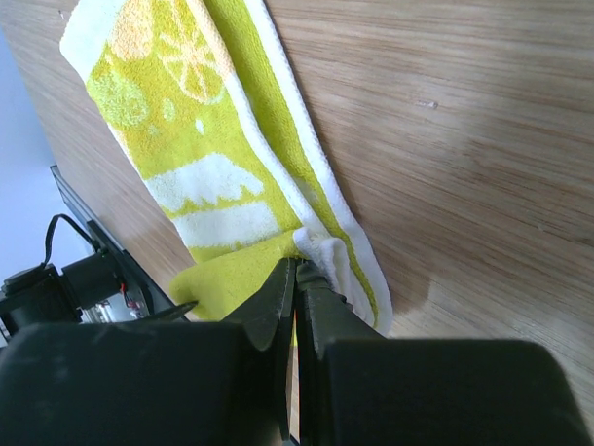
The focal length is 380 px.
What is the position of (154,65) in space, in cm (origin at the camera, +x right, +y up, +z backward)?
(-6.4, 7.0, -16.9)

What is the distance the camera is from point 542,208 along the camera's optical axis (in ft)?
0.29

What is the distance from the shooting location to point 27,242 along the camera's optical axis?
73.0cm

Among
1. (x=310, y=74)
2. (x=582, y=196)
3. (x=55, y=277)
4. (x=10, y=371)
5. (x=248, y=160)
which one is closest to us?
(x=10, y=371)

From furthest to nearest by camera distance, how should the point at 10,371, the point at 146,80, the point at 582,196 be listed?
the point at 146,80 → the point at 582,196 → the point at 10,371

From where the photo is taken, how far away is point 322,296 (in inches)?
4.00

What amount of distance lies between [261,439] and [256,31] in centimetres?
11.9

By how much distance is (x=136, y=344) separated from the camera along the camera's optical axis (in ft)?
0.11

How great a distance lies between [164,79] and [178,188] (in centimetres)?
5.8

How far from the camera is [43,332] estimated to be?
1.37 inches

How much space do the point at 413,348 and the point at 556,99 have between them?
72mm

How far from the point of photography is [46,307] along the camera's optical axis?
17.53 inches

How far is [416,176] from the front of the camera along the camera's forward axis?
111 millimetres

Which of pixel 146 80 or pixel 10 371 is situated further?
pixel 146 80

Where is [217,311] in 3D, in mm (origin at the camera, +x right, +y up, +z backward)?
(-41, -45, -197)

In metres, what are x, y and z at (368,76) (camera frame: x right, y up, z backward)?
(0.021, 0.043, -0.110)

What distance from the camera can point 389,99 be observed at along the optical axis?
0.11 metres

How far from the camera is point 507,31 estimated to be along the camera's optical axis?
0.08 meters

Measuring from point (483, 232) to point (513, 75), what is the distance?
0.133 ft

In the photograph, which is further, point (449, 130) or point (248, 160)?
point (248, 160)

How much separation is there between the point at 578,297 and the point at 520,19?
6.5cm

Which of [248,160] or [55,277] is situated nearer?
[248,160]

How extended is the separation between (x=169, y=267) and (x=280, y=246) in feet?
0.80
